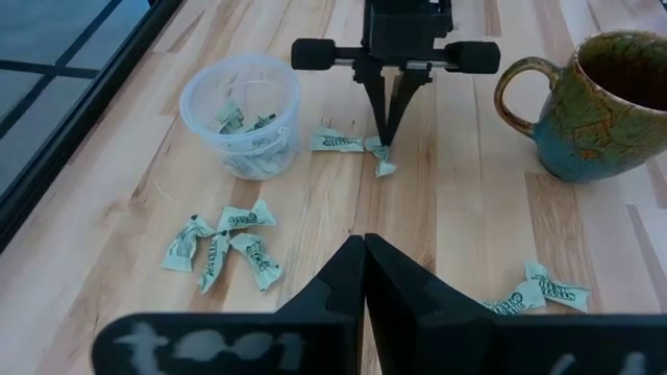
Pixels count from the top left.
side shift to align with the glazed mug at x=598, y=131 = right by 195 millimeters
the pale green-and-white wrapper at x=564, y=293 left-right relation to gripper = right
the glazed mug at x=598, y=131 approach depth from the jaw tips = 166 millimeters
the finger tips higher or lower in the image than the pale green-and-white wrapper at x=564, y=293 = higher
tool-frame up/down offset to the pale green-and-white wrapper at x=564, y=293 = down by 113 millimeters
